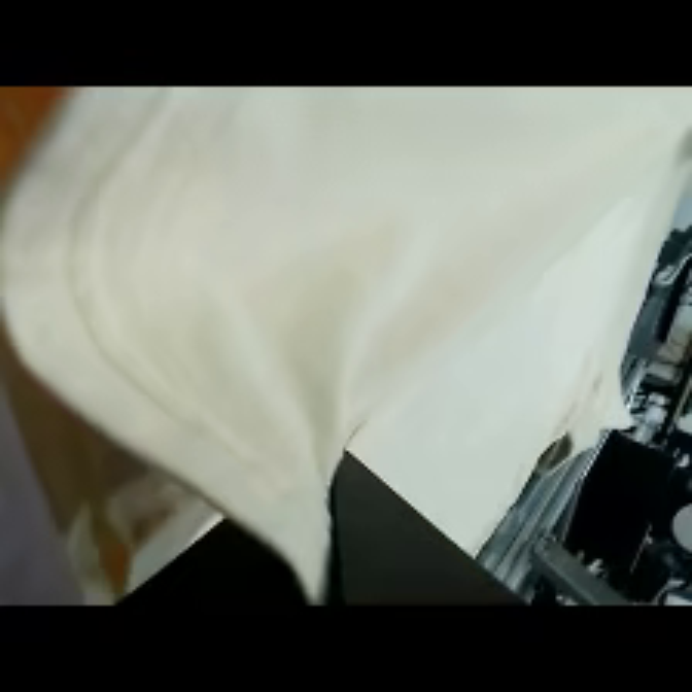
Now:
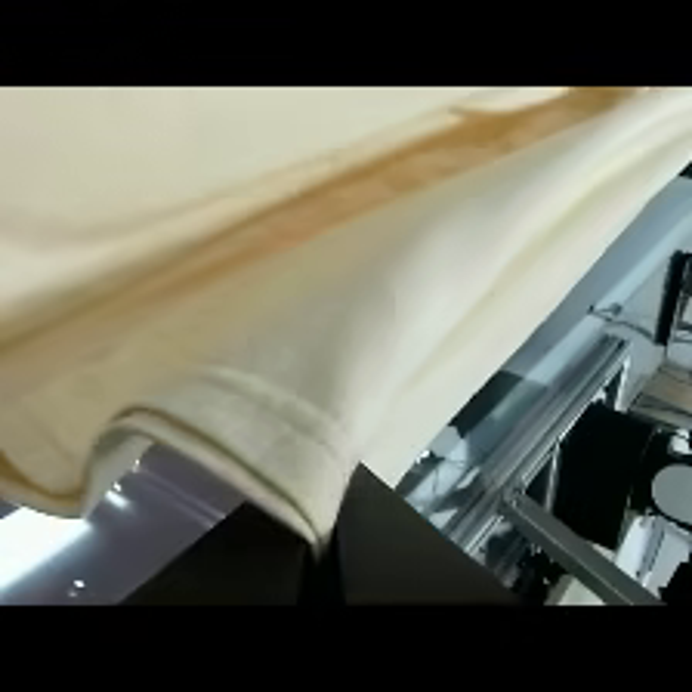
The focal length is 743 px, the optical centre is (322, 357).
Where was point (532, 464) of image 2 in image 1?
[558, 505]
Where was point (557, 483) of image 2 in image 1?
[575, 511]
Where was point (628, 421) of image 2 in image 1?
[650, 453]
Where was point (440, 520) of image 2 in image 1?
hidden
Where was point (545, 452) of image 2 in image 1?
[569, 490]
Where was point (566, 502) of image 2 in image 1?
[582, 526]
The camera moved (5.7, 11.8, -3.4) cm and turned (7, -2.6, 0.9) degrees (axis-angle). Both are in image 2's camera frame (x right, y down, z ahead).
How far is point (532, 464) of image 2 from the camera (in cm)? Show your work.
Match in image 1: (558, 505)
Lens distortion: small
Corrected for the turn = (558, 505) rotated by (-7, 2.6, -0.9) degrees = (607, 601)
Shift in y = 601 − 464 = 137 px
Pixels from centre = 601 − 357 = 244 px
Depth = (focal length × move down − pixels from centre × move ahead) / shift = (743 × 11.8 − 244 × (-3.4)) / 137 = (8767.4 − (-829.6)) / 137 = 9597 / 137 = 70.1 cm
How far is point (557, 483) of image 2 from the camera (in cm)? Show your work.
Match in image 1: (575, 511)
Lens distortion: small
Corrected for the turn = (575, 511) rotated by (-7, 2.6, -0.9) degrees = (626, 608)
Shift in y = 608 − 483 = 125 px
Pixels from centre = 608 − 357 = 251 px
Depth = (focal length × move down − pixels from centre × move ahead) / shift = (743 × 11.8 − 251 × (-3.4)) / 125 = (8767.4 − (-853.4)) / 125 = 9620.8 / 125 = 77.0 cm
